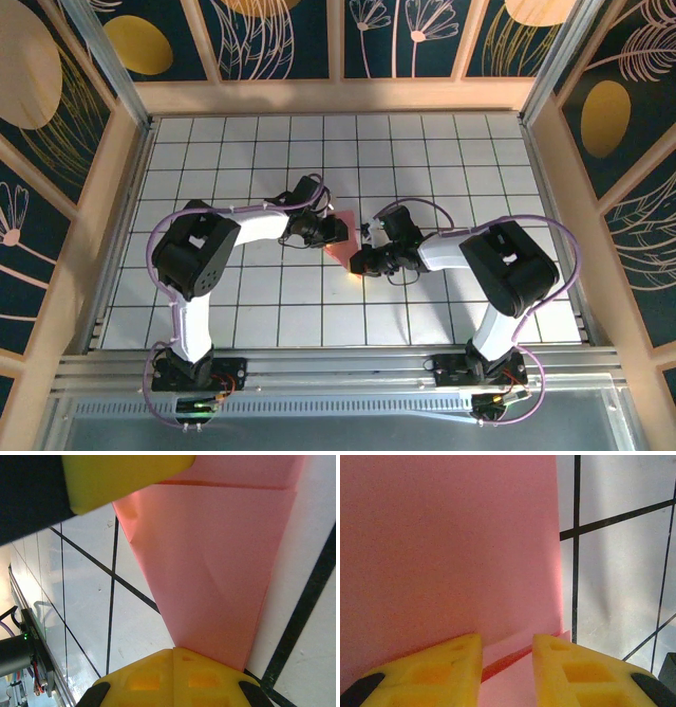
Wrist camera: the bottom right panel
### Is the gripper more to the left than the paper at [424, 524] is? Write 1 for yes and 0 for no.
0

